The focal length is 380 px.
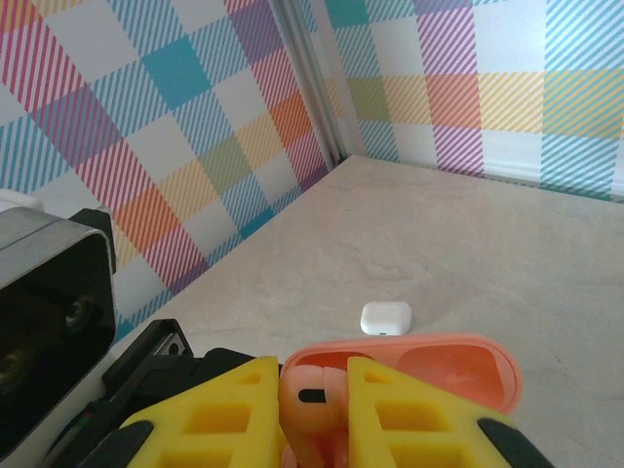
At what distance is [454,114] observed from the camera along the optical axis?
0.608 meters

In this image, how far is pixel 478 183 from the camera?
61.6cm

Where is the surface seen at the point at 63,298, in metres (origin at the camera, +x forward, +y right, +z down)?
(0.084, -0.054, 0.014)

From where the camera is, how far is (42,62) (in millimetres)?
502

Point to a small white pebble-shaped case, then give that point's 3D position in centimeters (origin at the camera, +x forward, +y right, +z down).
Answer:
(385, 319), at (45.0, 9.2, 9.9)

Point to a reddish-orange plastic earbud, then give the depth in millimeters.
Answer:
[312,391], 90 millimeters

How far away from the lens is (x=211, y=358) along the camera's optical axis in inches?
5.12

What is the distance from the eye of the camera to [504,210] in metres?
0.551

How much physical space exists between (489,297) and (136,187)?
544mm

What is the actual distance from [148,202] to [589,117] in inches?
25.51

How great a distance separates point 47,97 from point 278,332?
1.466 feet

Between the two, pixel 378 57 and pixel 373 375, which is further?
pixel 378 57

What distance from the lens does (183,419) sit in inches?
2.57

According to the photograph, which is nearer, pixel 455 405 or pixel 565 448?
pixel 455 405

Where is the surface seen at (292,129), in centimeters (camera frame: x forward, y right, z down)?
(79.6, -3.2, -22.1)

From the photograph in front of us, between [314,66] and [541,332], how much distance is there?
61.0cm

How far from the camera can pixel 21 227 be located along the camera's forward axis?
0.082 m

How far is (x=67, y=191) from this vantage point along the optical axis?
561mm

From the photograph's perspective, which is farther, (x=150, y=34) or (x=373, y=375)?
(x=150, y=34)
